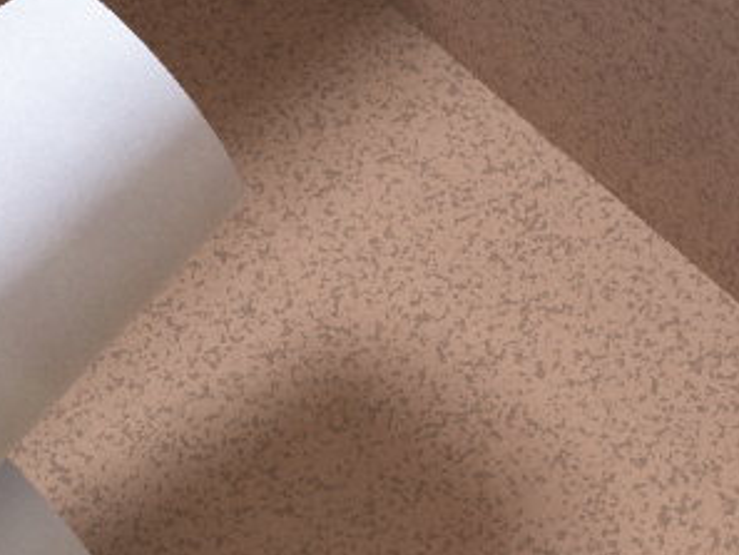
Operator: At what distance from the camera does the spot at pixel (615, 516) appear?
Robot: about 0.481 meters
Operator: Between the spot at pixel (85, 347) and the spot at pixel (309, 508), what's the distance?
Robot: about 0.084 meters
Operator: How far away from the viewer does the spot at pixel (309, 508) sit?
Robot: about 0.491 meters
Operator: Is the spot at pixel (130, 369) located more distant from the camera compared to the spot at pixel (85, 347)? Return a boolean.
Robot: true
